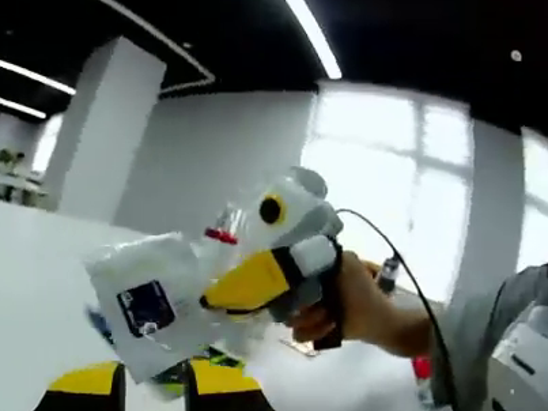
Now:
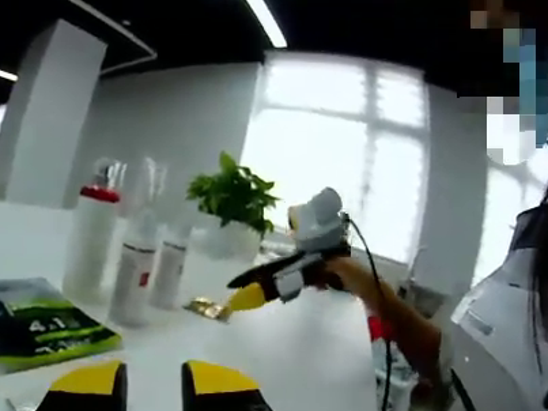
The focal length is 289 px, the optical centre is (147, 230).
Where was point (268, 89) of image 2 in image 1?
[321, 119]
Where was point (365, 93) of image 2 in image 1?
[414, 128]
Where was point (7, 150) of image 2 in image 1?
[63, 162]
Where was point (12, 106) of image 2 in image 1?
[70, 119]
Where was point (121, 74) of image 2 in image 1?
[179, 95]
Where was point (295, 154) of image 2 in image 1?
[346, 187]
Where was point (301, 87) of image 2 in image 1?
[353, 120]
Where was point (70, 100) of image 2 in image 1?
[128, 117]
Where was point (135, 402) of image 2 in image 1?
out of view
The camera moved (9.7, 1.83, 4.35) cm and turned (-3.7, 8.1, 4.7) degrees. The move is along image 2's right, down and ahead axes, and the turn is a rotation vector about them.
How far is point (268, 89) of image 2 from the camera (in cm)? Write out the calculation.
In image 1: (321, 119)
Lens distortion: too large to triangulate
Estimated depth ≈ 238.9 cm
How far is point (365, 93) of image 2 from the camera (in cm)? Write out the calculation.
In image 1: (414, 128)
Lens distortion: too large to triangulate
Estimated depth ≈ 178.0 cm
